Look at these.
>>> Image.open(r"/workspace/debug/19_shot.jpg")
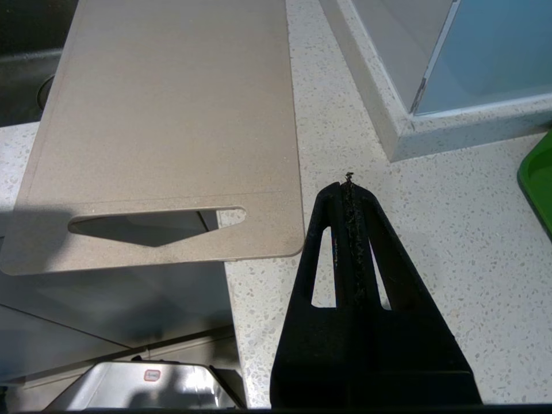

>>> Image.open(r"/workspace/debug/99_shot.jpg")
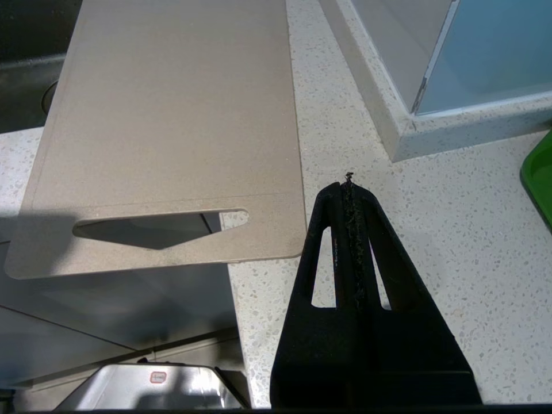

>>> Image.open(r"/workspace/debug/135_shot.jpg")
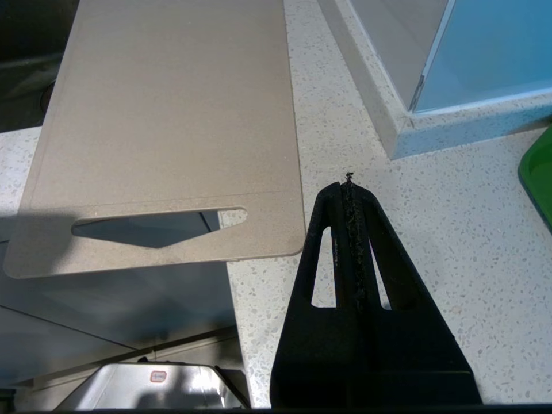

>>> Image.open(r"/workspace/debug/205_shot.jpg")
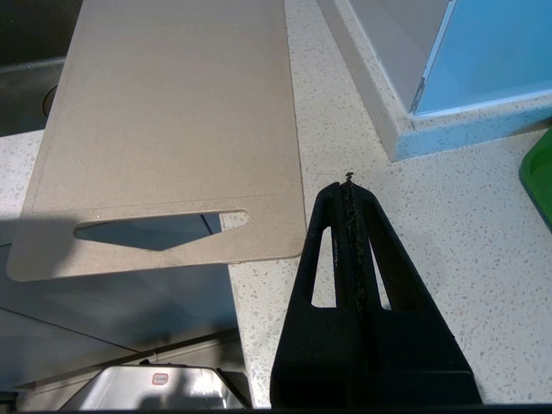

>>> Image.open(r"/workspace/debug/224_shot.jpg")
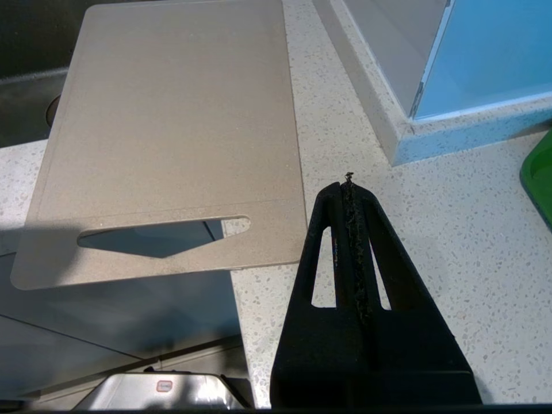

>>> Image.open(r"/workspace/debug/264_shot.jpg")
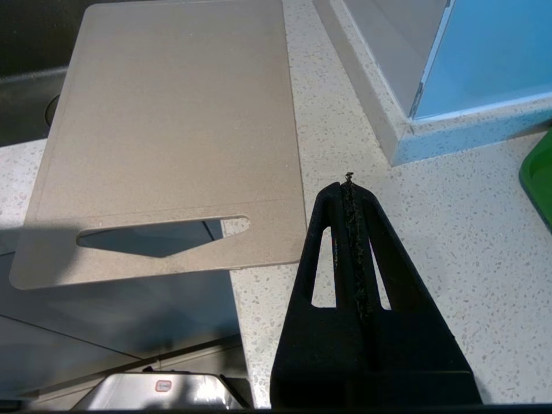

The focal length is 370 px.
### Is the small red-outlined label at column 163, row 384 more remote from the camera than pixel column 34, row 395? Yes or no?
no

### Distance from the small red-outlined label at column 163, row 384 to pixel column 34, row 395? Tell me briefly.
Approximately 520 mm.

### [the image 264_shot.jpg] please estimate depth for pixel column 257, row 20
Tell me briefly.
Somewhere near 478 mm.

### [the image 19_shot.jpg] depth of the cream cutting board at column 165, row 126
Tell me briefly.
The depth is 385 mm.

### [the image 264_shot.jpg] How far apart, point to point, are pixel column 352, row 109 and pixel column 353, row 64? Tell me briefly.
I get 47 mm.

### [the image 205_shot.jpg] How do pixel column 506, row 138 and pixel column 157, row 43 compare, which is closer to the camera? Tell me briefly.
The nearer one is pixel column 506, row 138.

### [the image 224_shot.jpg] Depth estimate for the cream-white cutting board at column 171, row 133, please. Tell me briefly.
396 mm from the camera.

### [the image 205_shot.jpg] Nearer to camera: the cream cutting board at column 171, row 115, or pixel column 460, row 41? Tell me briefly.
The closer one is pixel column 460, row 41.

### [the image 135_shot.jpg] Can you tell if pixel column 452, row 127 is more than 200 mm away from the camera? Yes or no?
yes

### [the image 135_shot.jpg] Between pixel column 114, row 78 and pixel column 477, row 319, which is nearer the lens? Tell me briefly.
Pixel column 477, row 319 is closer to the camera.

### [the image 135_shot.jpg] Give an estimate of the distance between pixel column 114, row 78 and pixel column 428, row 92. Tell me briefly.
Roughly 332 mm.

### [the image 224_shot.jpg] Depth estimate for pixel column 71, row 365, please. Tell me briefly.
The camera is 921 mm from pixel column 71, row 365.

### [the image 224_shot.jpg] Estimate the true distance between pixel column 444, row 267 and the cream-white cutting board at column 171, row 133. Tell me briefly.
They're about 297 mm apart.

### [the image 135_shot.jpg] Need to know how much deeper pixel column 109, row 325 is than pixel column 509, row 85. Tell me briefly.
Approximately 463 mm.

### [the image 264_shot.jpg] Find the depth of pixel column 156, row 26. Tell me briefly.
Depth: 483 mm.

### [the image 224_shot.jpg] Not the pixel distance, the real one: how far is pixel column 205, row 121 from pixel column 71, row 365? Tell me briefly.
Best guess: 810 mm.

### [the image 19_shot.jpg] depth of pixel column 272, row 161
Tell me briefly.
It's 359 mm away.

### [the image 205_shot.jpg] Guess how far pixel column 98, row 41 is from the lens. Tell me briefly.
Its depth is about 460 mm.

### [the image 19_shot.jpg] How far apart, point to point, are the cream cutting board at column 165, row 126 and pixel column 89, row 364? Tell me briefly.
I get 994 mm.

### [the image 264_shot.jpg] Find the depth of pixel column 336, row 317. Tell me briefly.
I'd estimate 83 mm.

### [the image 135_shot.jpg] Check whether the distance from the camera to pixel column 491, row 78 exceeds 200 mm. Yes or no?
yes

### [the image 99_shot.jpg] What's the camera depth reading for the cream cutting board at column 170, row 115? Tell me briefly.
I'd estimate 397 mm.

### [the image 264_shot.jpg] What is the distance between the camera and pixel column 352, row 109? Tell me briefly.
Approximately 398 mm.

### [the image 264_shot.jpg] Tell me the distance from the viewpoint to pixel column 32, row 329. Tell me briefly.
About 646 mm.

